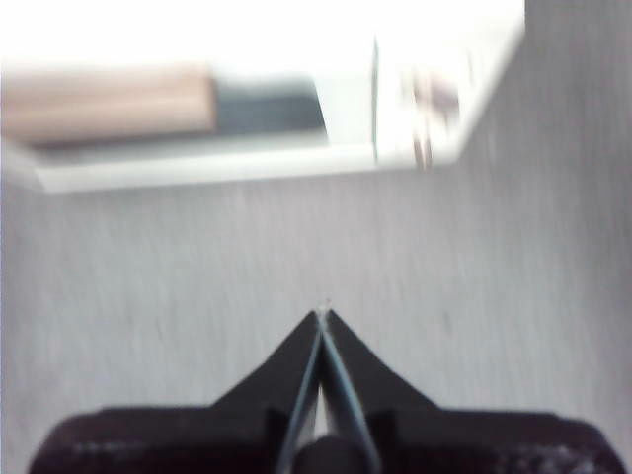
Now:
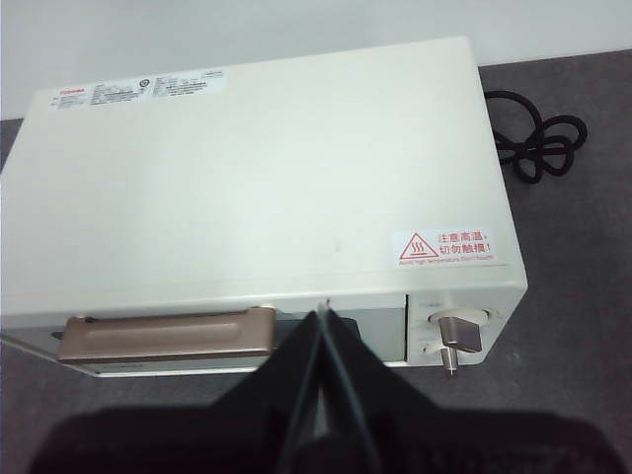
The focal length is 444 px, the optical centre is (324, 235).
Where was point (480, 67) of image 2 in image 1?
out of view
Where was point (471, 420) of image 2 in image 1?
on the gripper
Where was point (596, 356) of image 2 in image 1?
[579, 150]
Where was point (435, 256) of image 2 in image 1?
out of view
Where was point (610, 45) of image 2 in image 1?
out of view
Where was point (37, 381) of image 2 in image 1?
out of view
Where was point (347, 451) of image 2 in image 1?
on the gripper
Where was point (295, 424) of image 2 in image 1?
on the gripper
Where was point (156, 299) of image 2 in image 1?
[69, 66]
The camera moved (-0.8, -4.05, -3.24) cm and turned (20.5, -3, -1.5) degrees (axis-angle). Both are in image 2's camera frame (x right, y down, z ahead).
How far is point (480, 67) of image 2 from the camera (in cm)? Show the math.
In image 1: out of view, so can't triangulate
Depth ≈ 59.3 cm
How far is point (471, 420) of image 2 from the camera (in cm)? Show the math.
In image 1: it moves with the camera, so can't triangulate
Depth ≈ 5.7 cm
